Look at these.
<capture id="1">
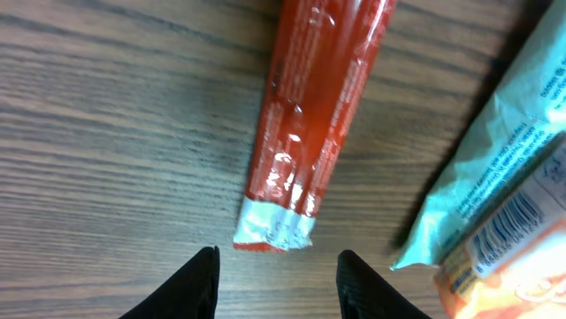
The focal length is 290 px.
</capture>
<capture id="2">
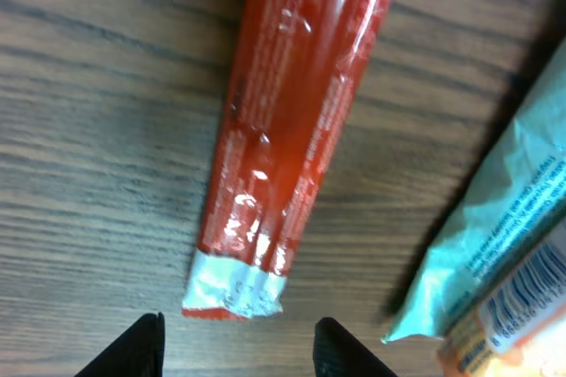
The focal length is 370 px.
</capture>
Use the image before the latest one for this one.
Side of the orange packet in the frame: right.
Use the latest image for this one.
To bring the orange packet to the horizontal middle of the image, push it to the left.
